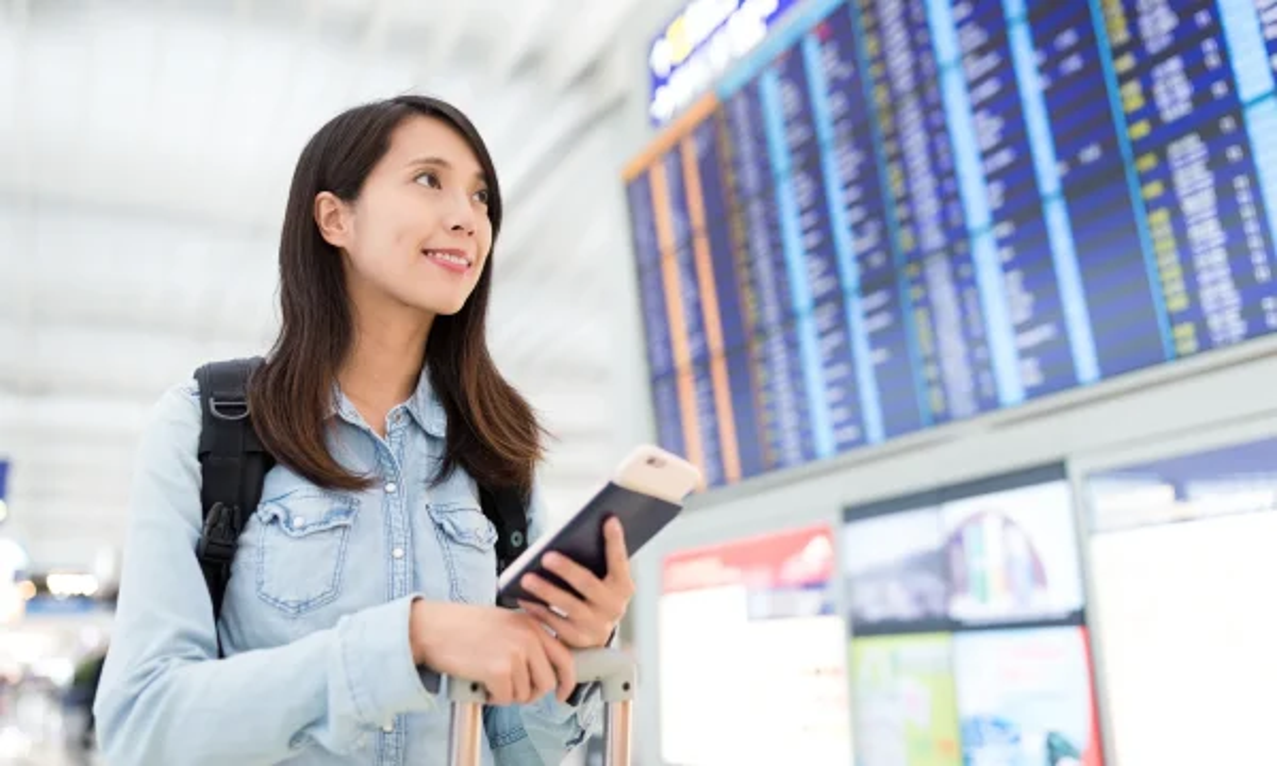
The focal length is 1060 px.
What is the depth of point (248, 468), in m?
1.085
